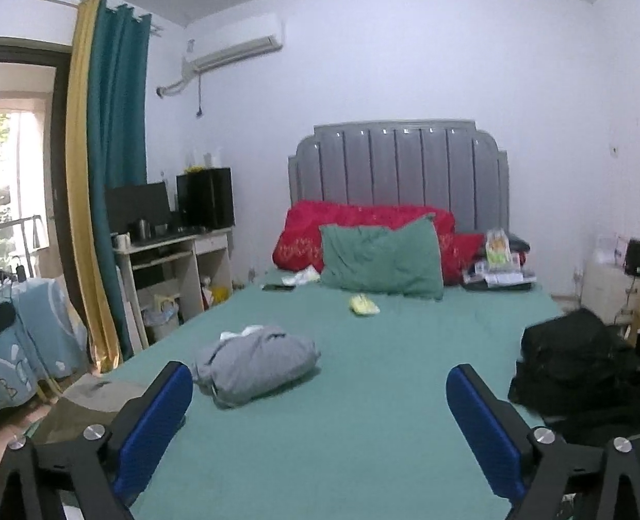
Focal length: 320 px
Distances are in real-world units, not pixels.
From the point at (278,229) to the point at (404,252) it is 115.0 cm.
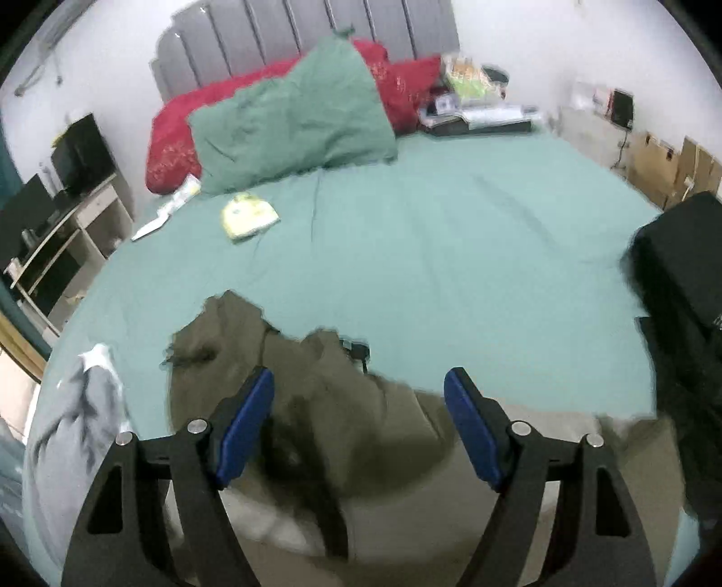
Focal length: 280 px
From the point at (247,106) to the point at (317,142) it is 27.9 cm.
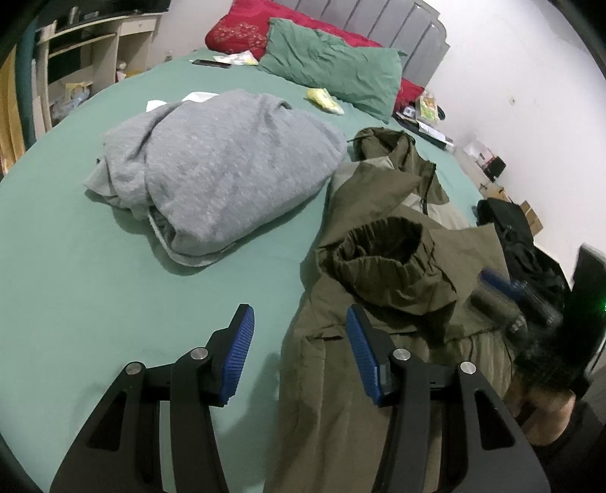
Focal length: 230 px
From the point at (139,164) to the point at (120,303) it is 13.5 cm.
